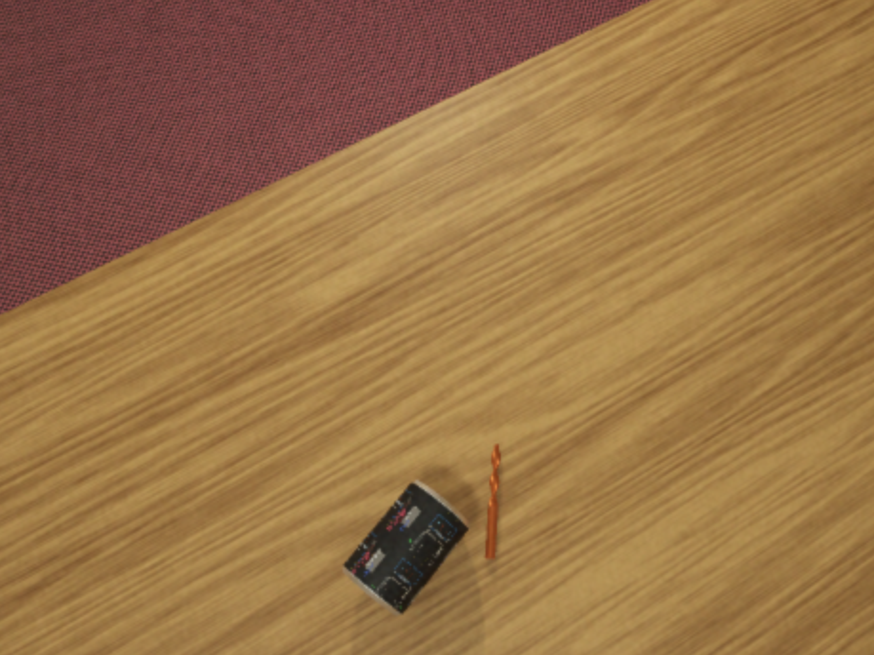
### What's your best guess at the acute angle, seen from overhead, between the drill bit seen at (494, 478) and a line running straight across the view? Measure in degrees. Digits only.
85

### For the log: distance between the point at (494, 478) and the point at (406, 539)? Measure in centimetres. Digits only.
12.6

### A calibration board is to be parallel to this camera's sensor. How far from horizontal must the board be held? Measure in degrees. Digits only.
25

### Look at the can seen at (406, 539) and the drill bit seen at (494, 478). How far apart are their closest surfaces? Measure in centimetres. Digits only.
2.3

